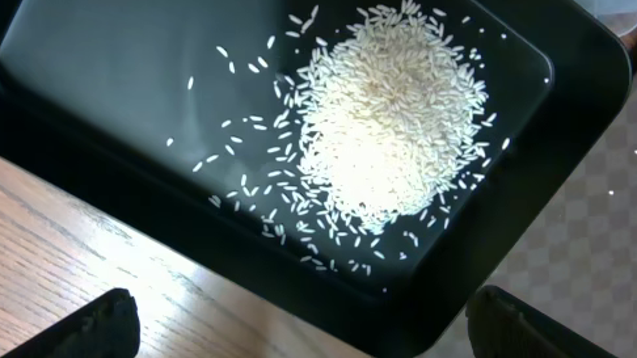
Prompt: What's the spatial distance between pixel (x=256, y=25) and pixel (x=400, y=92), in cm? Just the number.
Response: 8.0

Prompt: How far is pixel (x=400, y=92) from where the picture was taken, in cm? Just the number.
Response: 21.9

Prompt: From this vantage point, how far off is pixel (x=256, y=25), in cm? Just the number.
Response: 20.3

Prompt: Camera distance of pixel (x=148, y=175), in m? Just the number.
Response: 0.220

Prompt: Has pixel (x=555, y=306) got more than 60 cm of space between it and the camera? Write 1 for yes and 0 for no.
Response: 0

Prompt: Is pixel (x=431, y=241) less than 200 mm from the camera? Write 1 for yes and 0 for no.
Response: 0

